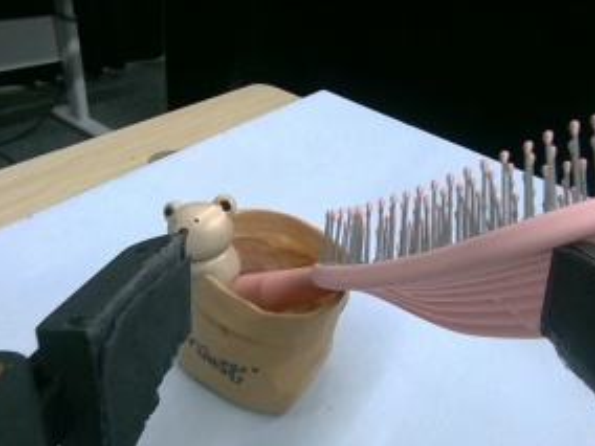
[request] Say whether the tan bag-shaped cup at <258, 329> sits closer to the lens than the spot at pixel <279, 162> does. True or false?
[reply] true
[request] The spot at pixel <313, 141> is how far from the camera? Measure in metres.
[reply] Depth: 0.490 m.
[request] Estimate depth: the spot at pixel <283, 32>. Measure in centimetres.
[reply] About 158.6 cm from the camera.
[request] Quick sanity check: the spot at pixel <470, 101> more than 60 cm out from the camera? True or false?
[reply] true
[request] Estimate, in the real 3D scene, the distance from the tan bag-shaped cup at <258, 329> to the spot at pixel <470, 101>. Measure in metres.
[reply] I get 1.288 m.
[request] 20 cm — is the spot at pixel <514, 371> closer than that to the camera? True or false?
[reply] false
